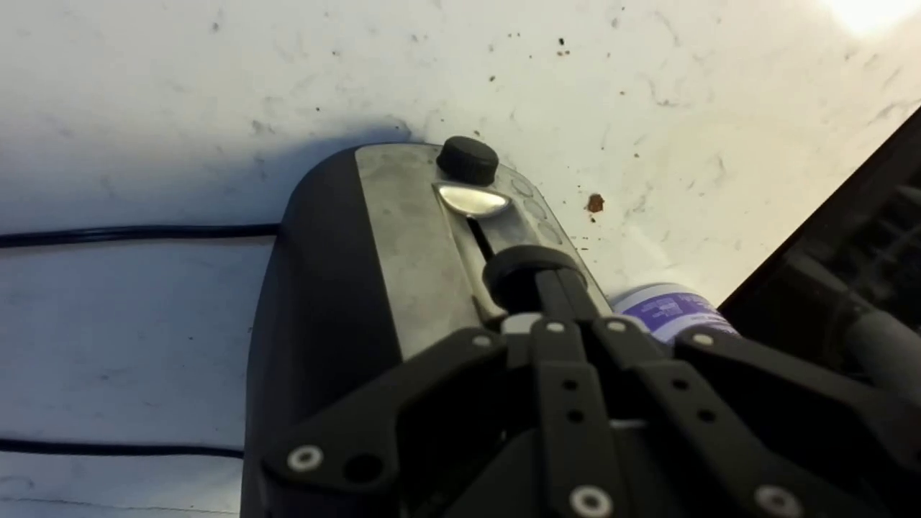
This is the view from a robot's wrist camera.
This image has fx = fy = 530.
Could you tell me whether the round black knob would fit into a gap 6 cm wide?

yes

